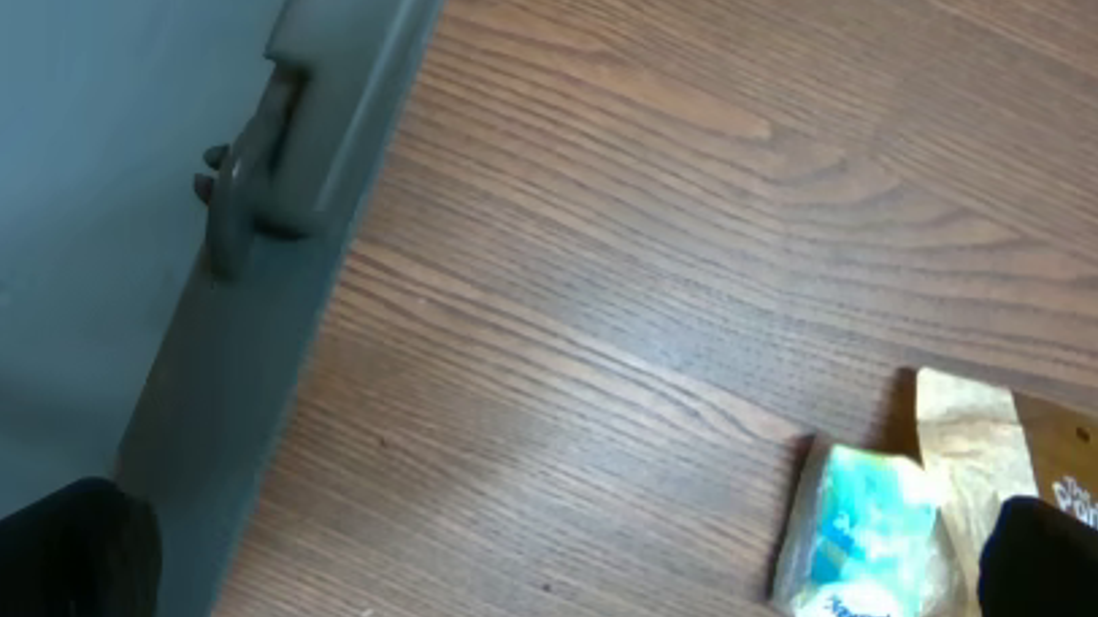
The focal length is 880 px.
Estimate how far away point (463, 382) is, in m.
0.374
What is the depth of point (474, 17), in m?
0.396
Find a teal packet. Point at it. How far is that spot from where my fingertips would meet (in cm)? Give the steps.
Where the fingertips would meet: at (552, 536), depth ≈ 9.5 cm
Teal packet: at (855, 556), depth ≈ 35.0 cm
Ahead = object depth − fingertip depth = 35.0 − 9.5 = 25.5 cm
Right of the fingertips ≈ 11.9 cm
Down from the fingertips ≈ 9.9 cm
Total distance = √(ahead² + right² + down²) = √(25.5² + 11.9² + 9.9²) = 29.8 cm
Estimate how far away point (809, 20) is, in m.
0.415
